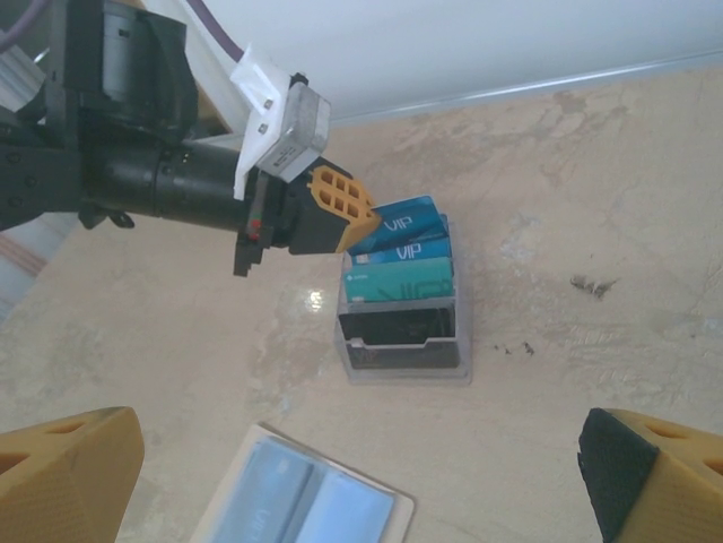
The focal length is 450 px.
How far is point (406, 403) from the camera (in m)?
0.363
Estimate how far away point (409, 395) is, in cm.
36.6
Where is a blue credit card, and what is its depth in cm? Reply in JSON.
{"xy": [412, 220], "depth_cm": 36.2}
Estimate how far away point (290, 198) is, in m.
0.296
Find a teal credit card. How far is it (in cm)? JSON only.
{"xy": [408, 279], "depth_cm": 36.8}
